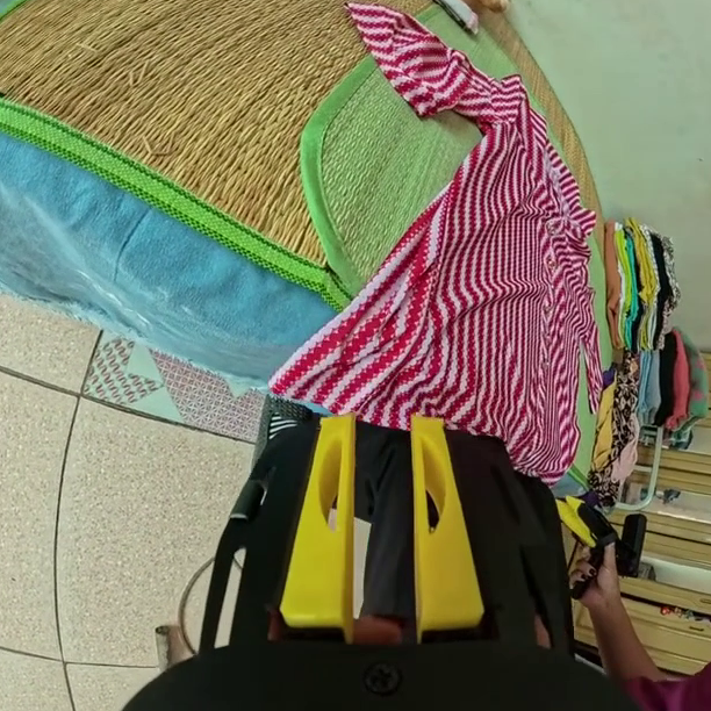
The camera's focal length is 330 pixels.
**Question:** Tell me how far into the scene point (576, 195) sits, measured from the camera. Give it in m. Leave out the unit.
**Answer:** 0.628

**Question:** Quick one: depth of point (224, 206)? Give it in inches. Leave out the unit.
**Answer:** 6.9

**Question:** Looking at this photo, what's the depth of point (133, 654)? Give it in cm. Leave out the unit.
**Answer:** 47.3

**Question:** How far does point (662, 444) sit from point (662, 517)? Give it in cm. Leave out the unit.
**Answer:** 46.6

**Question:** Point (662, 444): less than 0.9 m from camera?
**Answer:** No.

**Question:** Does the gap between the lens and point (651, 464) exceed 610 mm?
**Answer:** Yes.

